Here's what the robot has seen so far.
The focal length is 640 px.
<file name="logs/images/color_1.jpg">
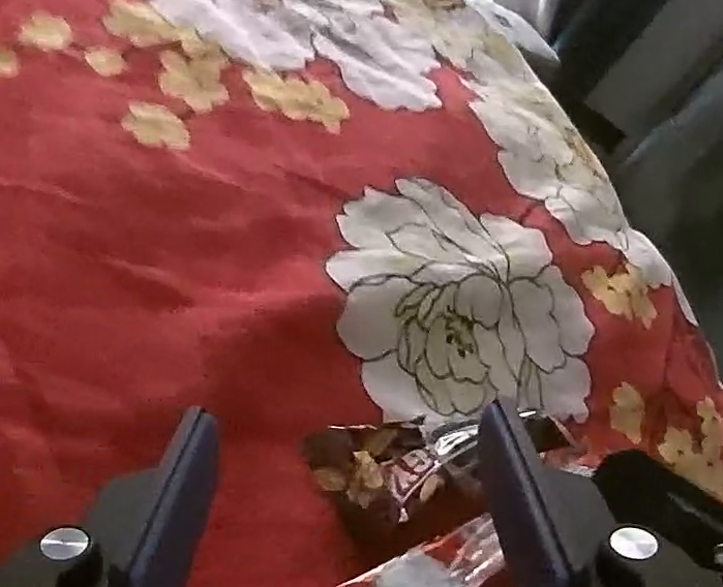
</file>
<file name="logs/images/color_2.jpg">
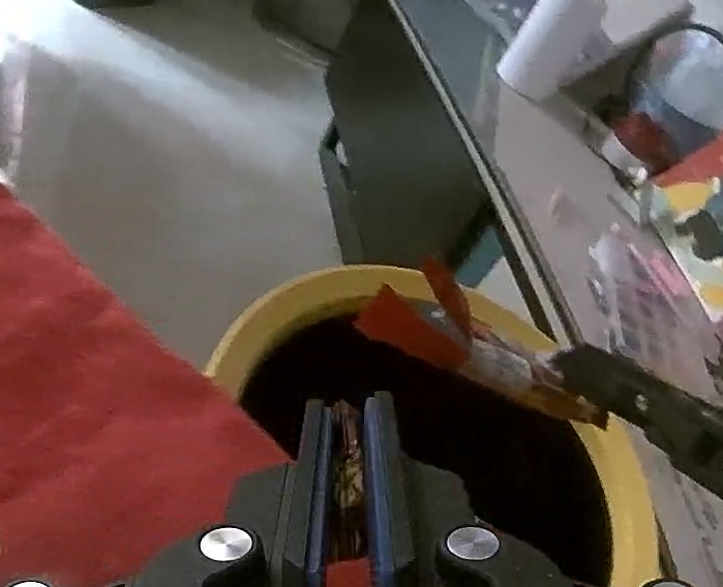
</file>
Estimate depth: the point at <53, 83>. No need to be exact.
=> Somewhere near 1177 millimeters.
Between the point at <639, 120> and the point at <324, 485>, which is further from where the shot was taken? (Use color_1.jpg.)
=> My answer is the point at <639, 120>.
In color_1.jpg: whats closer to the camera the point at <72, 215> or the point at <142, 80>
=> the point at <72, 215>
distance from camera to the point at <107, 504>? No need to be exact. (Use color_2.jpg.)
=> It's about 162 millimeters away.
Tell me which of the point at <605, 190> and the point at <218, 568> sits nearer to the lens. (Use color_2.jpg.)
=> the point at <218, 568>
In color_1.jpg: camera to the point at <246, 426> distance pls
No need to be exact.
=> Roughly 148 millimeters.
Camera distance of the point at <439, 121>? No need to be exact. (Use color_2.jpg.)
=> 845 millimeters or so.
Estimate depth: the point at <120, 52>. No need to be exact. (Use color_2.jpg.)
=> About 1344 millimeters from the camera.
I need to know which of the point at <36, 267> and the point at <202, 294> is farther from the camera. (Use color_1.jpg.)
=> The point at <202, 294> sits farther back.
